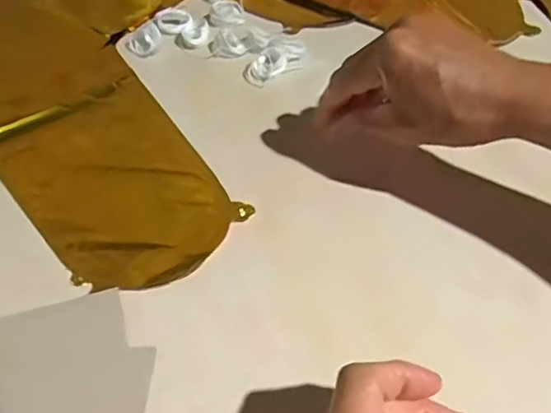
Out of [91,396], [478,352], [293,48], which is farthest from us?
[293,48]

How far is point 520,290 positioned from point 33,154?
358 millimetres

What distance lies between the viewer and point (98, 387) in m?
0.313

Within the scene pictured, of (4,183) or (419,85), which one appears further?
(4,183)

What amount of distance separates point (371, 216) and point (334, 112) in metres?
0.077

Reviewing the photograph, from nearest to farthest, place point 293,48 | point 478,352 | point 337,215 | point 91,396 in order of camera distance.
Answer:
point 91,396, point 478,352, point 337,215, point 293,48

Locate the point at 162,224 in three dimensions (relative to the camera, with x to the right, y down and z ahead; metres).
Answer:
(-0.077, 0.012, 0.391)

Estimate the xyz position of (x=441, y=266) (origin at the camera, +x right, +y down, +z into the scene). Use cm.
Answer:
(11.0, 4.0, 37.9)

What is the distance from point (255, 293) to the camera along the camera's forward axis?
1.164 feet

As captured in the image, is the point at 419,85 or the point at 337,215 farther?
the point at 337,215

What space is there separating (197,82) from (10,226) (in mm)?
198

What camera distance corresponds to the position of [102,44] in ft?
1.742

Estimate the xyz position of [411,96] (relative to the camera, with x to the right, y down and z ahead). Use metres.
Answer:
(0.083, -0.067, 0.352)

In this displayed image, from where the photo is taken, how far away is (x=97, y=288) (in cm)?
35.3

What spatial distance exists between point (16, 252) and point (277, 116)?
22.3 cm

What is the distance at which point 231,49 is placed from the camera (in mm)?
524

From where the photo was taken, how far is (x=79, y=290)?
1.157 ft

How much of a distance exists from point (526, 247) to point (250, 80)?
0.858 ft

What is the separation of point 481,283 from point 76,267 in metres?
0.260

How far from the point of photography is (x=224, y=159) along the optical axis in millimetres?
439

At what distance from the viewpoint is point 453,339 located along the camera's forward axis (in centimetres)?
34.7

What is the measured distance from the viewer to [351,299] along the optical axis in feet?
1.172

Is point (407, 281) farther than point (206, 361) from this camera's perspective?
Yes
